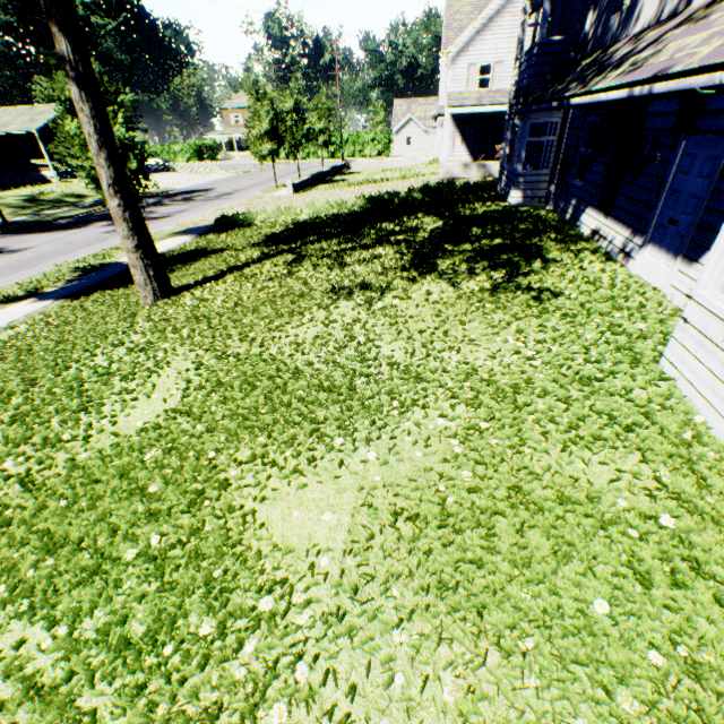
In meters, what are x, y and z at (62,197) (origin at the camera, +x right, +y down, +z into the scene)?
(-24.24, -13.34, 29.33)

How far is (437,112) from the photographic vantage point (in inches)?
1227

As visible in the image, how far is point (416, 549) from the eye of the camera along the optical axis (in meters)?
2.86

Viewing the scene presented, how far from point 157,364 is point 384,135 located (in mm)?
59256

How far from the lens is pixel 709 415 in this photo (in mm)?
3457

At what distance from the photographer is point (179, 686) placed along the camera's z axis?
7.61ft

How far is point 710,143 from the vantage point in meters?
5.20

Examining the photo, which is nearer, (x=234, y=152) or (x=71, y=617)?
(x=71, y=617)

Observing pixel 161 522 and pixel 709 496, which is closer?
pixel 709 496

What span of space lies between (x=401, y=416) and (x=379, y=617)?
208 centimetres

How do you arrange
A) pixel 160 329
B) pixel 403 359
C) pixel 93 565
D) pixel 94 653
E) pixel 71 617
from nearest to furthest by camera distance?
pixel 94 653 < pixel 71 617 < pixel 93 565 < pixel 403 359 < pixel 160 329

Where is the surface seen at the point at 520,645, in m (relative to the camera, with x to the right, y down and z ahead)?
(0.99, 1.77, 2.27)

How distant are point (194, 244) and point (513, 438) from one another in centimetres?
1604

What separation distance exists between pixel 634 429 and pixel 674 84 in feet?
12.0

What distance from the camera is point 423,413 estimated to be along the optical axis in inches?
169

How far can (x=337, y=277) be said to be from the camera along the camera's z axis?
8.68 m

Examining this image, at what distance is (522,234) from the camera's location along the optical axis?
9.64 m

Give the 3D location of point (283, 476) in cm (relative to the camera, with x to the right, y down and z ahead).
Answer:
(-80, 117, 370)

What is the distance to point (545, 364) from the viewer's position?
15.0ft

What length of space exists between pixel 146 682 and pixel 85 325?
879 cm

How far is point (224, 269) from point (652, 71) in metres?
10.4

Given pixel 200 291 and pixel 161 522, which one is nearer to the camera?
pixel 161 522

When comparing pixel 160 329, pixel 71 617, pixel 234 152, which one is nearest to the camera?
pixel 71 617
